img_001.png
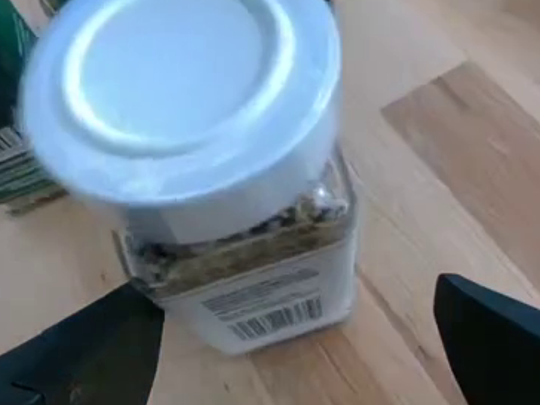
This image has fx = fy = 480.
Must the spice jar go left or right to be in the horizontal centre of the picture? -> Right
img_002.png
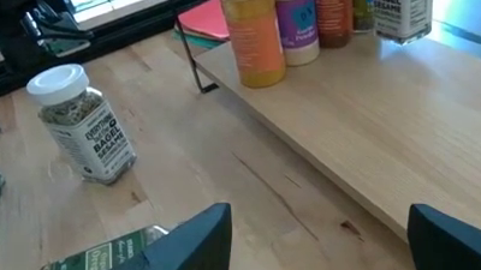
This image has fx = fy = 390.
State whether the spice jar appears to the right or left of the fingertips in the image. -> Left
